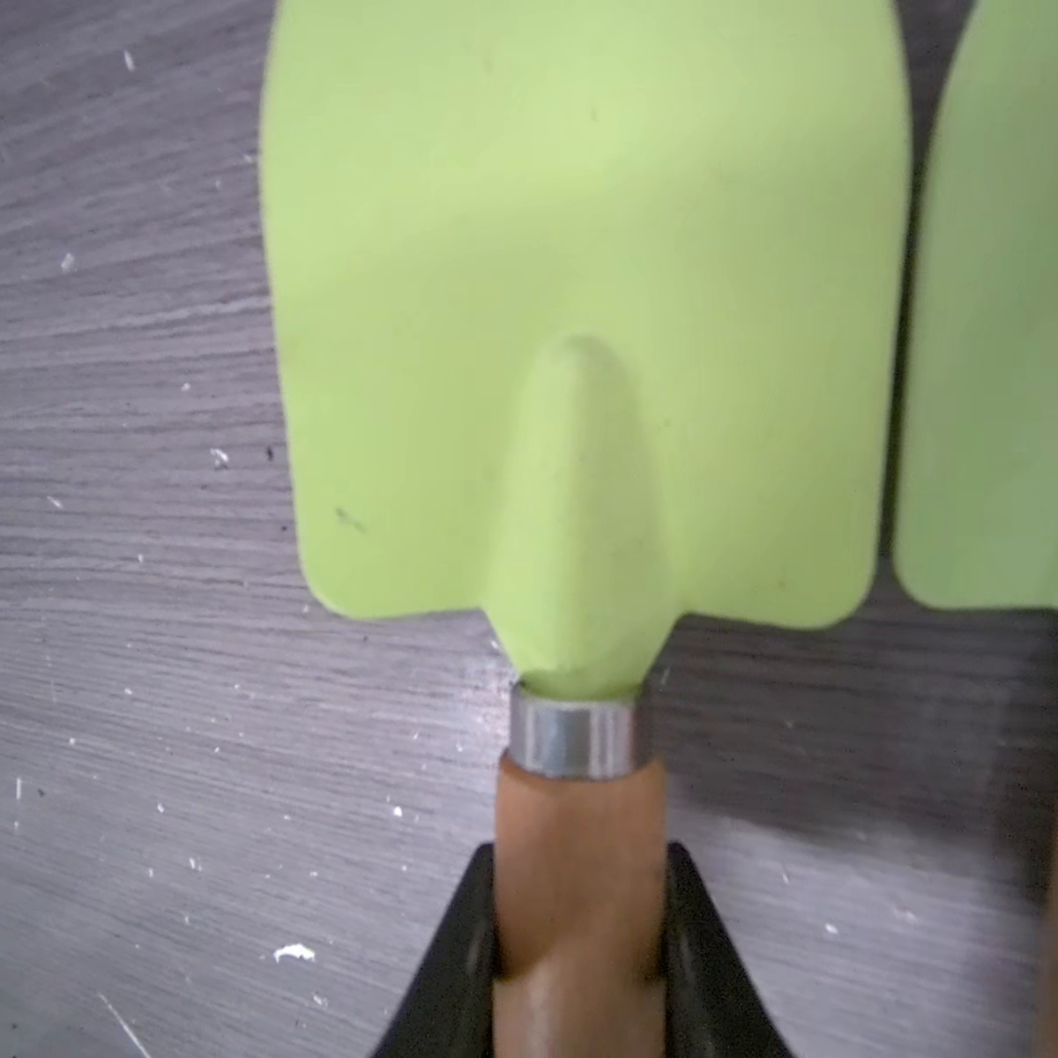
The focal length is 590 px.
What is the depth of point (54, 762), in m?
0.181
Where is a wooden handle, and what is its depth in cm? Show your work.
Location: (578, 835)
Edges: (494, 907), (664, 908)
Apparent size = √((664 - 494)² + (908 - 907)²) = 170 px
Actual size ≈ 2.2 cm
Distance from the camera = focal length · actual size / apparent size = 590 · 2.2 / 170 = 7.6 cm
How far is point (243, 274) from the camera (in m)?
0.113
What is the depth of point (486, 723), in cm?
11.9
